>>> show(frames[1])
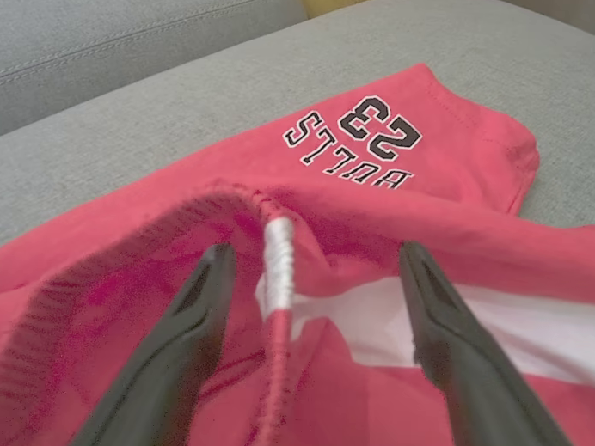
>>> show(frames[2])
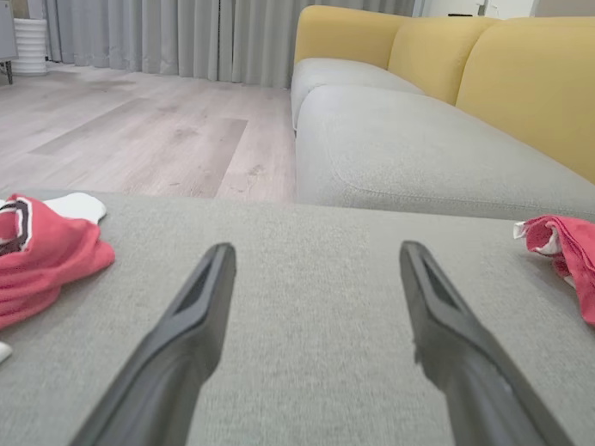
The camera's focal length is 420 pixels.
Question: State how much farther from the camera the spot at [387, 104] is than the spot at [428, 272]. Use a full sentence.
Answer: The distance from the camera to the spot at [387, 104] minus the distance to the spot at [428, 272] comes out to 1082 millimetres.

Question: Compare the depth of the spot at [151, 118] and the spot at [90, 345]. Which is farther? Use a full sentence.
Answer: Between the spot at [151, 118] and the spot at [90, 345], the one lying at greater depth is the spot at [151, 118].

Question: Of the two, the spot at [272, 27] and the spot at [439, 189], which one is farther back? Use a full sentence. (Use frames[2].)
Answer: For the spot at [272, 27] versus the spot at [439, 189], the deeper object is the spot at [272, 27].

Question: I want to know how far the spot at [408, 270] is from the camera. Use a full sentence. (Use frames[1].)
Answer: The spot at [408, 270] has a depth from the camera of 94 millimetres.

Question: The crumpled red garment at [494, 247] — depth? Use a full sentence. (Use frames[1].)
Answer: Looking through the camera, the crumpled red garment at [494, 247] is about 122 millimetres away.

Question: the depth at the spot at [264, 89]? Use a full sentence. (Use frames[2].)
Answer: The camera's distance to the spot at [264, 89] comes out to 3455 millimetres.

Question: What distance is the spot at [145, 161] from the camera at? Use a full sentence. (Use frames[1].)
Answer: The distance between the lens and the spot at [145, 161] is 218 millimetres.

